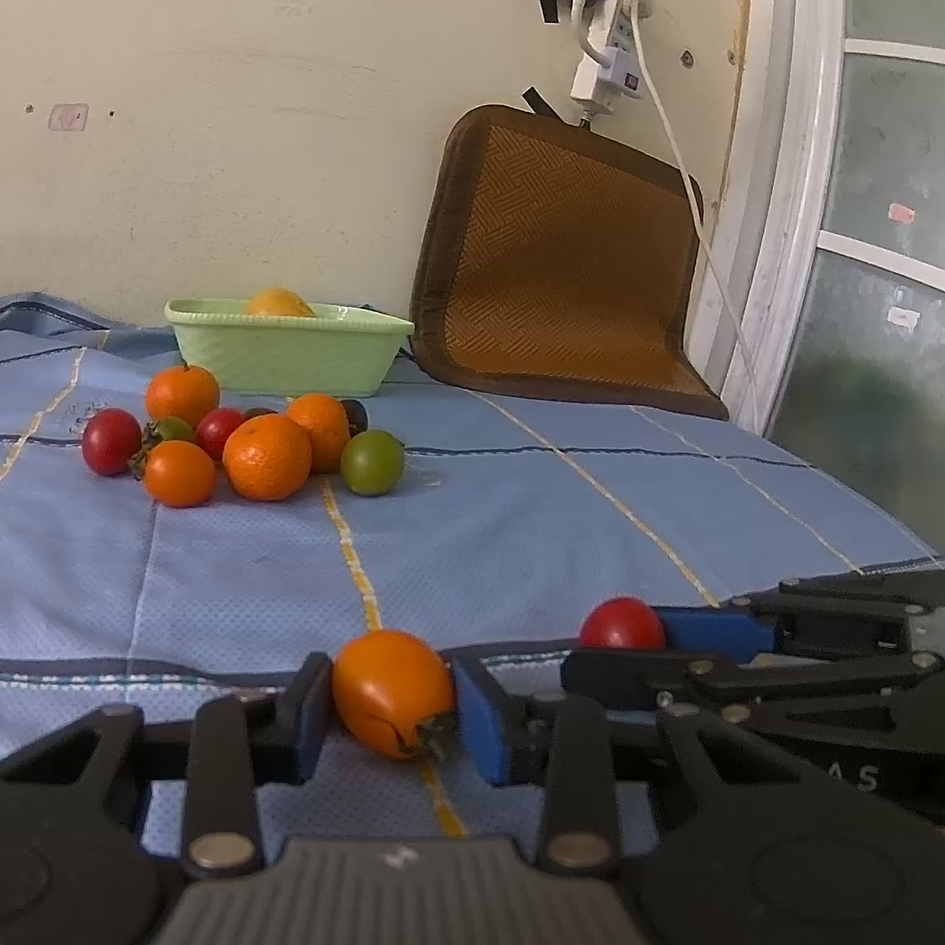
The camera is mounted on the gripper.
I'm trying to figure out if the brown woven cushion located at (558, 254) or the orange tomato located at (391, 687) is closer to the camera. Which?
For the brown woven cushion located at (558, 254) versus the orange tomato located at (391, 687), closer to the camera is the orange tomato.
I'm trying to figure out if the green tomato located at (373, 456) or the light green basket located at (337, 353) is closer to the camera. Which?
For the green tomato located at (373, 456) versus the light green basket located at (337, 353), closer to the camera is the green tomato.
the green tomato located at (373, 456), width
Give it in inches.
The width of the green tomato located at (373, 456) is 1.1 in.
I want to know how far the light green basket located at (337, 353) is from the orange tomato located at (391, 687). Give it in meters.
Taking depth into account, the light green basket located at (337, 353) and the orange tomato located at (391, 687) are 0.294 m apart.
